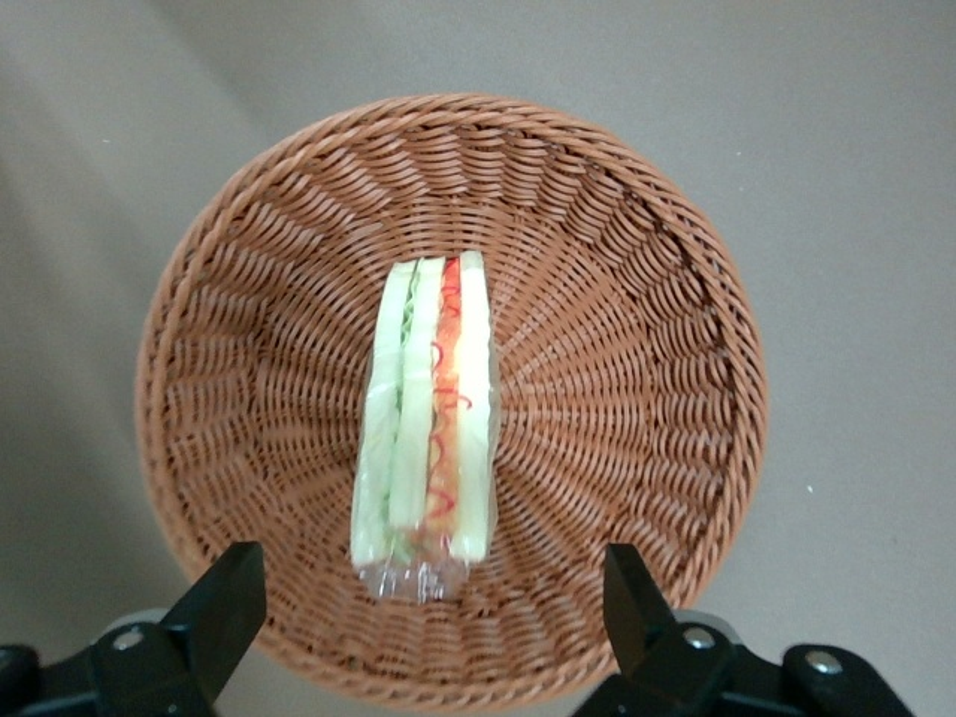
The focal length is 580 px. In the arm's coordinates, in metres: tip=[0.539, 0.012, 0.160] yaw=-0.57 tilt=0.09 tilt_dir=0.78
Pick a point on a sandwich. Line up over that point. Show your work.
Sandwich: pixel (429, 426)
Where the gripper would land: (445, 501)
Offset right in the image: about -0.006 m
Offset up in the image: about 0.025 m
Image right, in the arm's axes = (cos(yaw), sin(yaw)) = (cos(-0.57), sin(-0.57)) = (0.842, -0.540)
Image up, in the arm's axes = (-sin(yaw), cos(yaw)) = (0.540, 0.842)
Move = offset right * image right + offset up * image up = -0.006 * (0.842, -0.540) + 0.025 * (0.540, 0.842) = (0.008, 0.024) m
Target = tip + move = (0.539, 0.012) + (0.008, 0.024) = (0.547, 0.036) m
Distance to move = sqrt(0.008^2 + 0.024^2) = 0.025 m
Lined up before the move (within 0.02 m)? 0.025 >= 0.02, so no
